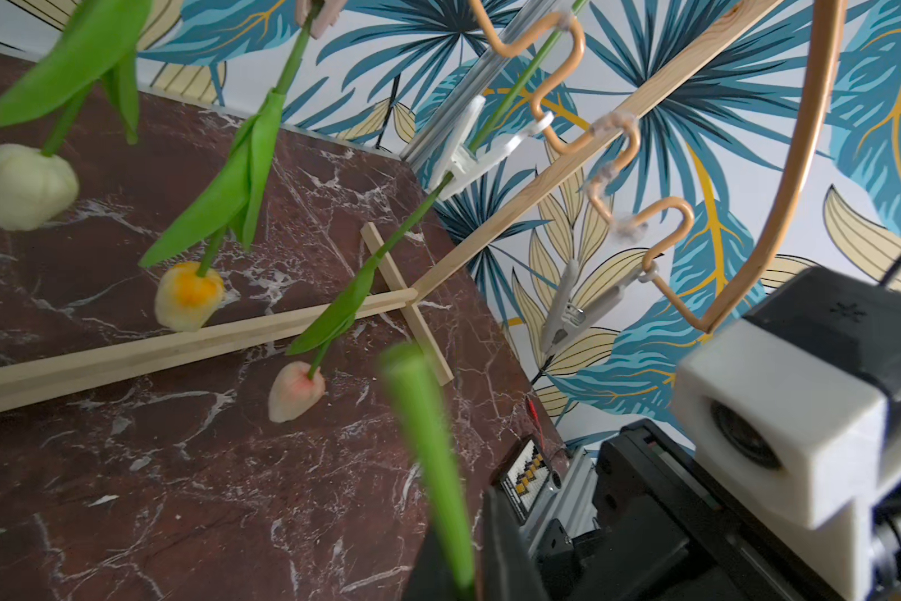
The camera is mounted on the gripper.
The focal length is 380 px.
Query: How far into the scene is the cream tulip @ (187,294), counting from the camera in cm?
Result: 23.8 cm
